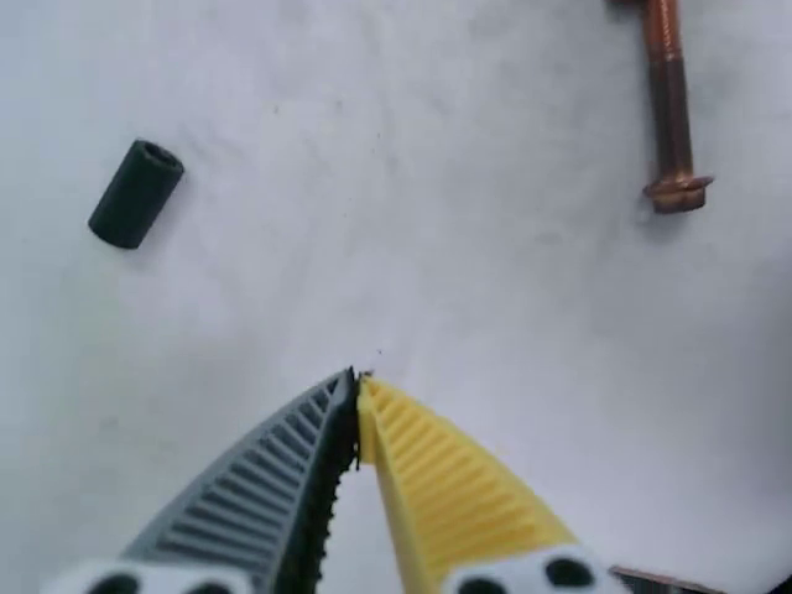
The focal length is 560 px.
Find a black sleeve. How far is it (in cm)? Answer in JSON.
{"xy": [134, 194], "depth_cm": 20.7}
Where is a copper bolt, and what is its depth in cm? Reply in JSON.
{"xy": [667, 105], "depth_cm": 18.2}
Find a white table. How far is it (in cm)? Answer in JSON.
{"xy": [408, 246], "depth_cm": 21.3}
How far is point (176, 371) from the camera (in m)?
0.237
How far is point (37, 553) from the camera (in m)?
0.268
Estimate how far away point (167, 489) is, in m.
0.249
